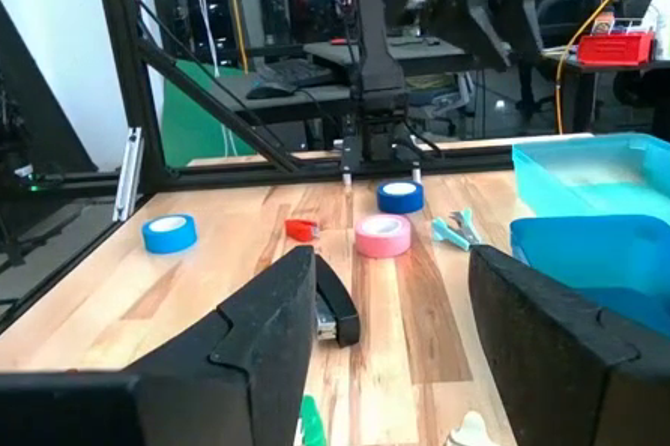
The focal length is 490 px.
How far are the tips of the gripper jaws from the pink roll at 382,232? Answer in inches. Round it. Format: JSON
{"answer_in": 17}
